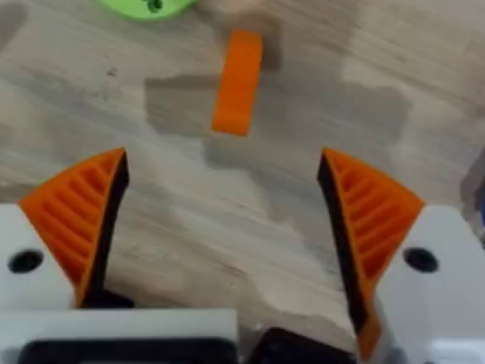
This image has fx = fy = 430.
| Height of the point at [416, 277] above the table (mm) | 227 |
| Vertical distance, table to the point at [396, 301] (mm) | 233 |
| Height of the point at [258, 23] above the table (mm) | 0 |
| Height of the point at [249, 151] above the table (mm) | 0 |
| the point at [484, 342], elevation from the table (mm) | 240 |
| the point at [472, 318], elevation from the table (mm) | 236 |
